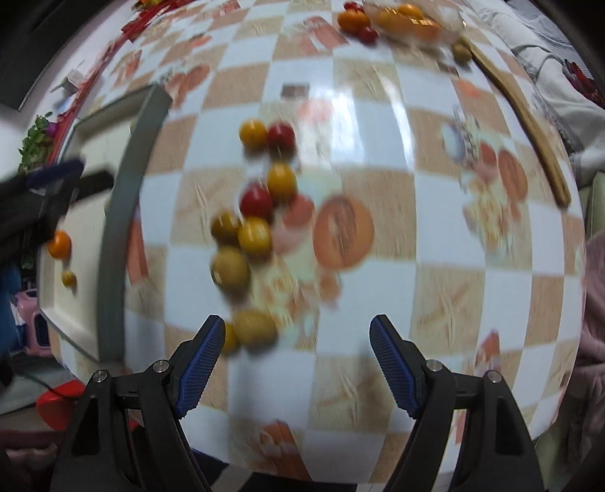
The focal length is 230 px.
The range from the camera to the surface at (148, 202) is 182 mm.
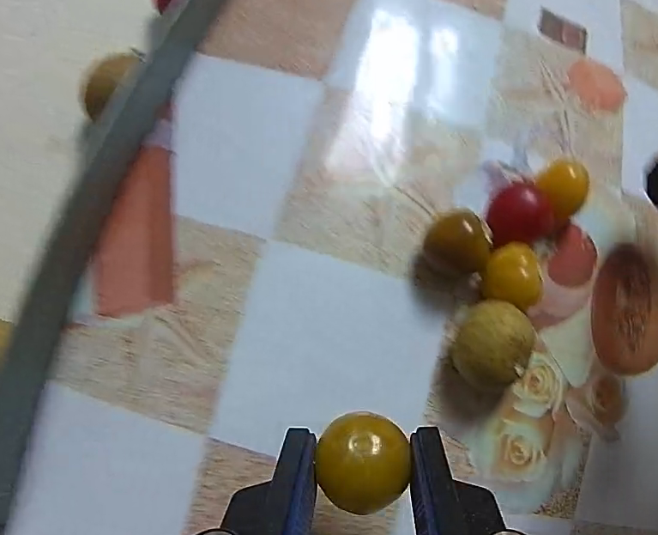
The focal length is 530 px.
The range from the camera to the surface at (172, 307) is 165 mm.
